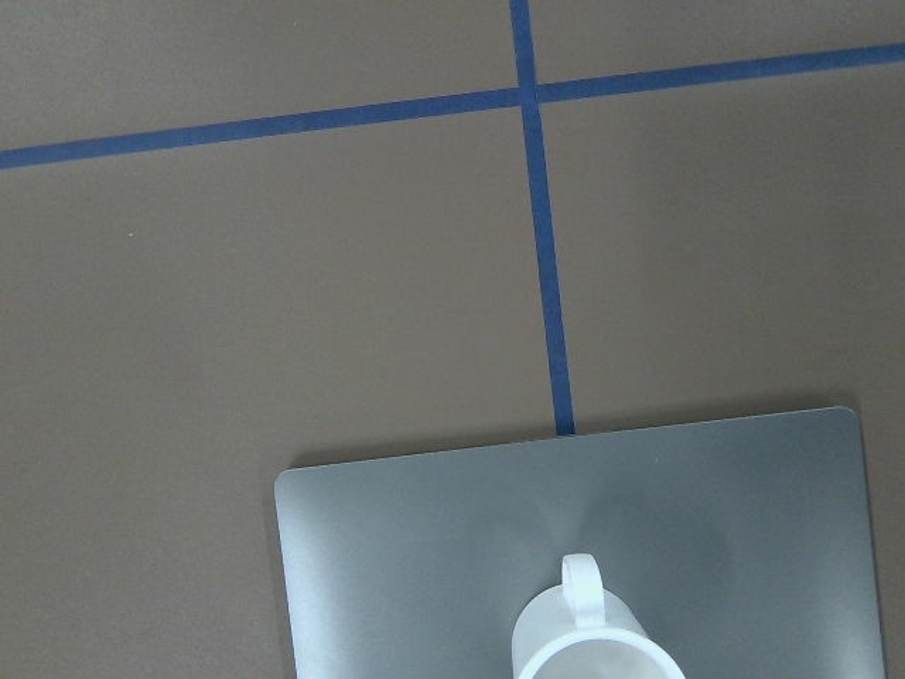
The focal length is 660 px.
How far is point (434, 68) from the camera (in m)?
0.344
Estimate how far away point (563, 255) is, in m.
0.344
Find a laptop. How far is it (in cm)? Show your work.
Position in the image: (468, 550)
Edges: (287, 597), (871, 541)
Size in the image = sqrt((871 - 287)**2 + (597 - 541)**2) = 587 px
True size ~ 30.1 cm
Distance = focal length * true size / size in the image = 660 * 30.1 / 587 = 33.8 cm
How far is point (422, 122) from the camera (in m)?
0.344
